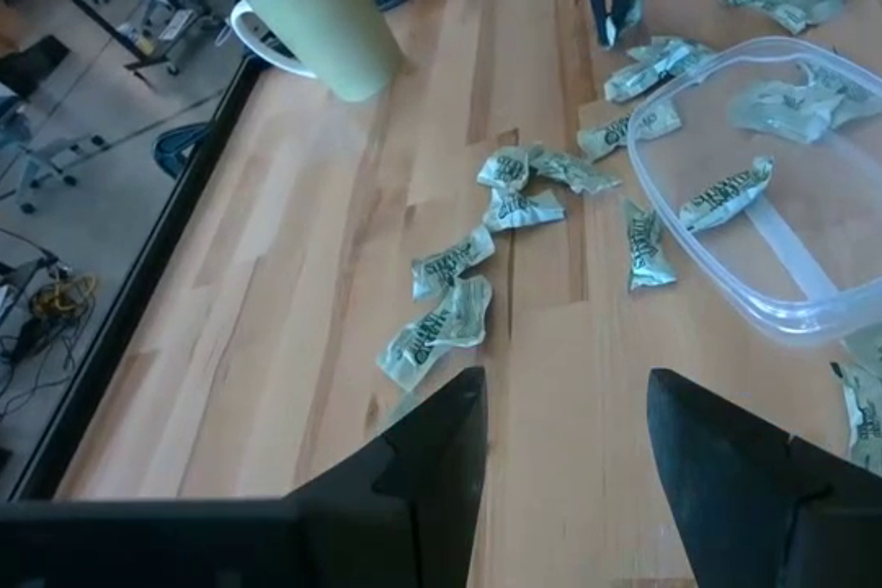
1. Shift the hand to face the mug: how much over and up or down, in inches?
That's 6.5 inches to the left and 4.5 inches up.
